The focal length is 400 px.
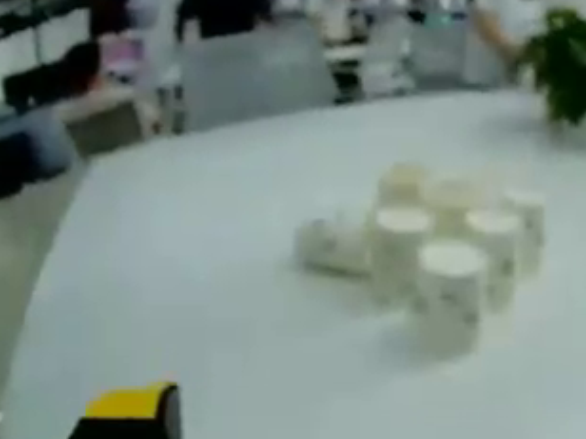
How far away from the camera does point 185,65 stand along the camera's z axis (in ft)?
3.536

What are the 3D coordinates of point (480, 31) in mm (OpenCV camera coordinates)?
(697, -751, 1346)

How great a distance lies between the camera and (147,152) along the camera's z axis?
0.988 metres

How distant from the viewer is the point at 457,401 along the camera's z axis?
0.859 ft

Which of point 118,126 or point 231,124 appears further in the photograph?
point 118,126

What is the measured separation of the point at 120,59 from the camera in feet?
8.602

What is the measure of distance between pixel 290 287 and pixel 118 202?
44.8 centimetres

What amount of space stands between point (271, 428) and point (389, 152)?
60.0 cm

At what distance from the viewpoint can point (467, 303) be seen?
27.4 cm

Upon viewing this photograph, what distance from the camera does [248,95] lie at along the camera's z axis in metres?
1.142

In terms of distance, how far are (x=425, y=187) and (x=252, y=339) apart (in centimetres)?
23.1

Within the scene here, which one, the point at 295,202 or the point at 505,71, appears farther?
the point at 505,71

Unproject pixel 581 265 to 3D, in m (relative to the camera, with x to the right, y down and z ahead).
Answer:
(0.317, 0.054, 0.368)

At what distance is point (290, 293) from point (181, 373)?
141 mm

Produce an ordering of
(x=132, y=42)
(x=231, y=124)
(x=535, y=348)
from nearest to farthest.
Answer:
(x=535, y=348), (x=231, y=124), (x=132, y=42)

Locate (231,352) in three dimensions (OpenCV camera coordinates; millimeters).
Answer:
(-60, 117, 350)

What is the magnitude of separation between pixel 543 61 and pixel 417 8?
4393 millimetres

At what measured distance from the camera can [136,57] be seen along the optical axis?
271.3 cm

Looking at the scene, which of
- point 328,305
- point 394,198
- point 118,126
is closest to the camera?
point 328,305

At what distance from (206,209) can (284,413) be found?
39.7 cm

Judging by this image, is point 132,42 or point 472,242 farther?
point 132,42

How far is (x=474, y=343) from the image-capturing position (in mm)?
294

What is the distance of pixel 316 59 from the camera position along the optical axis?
3.869 ft
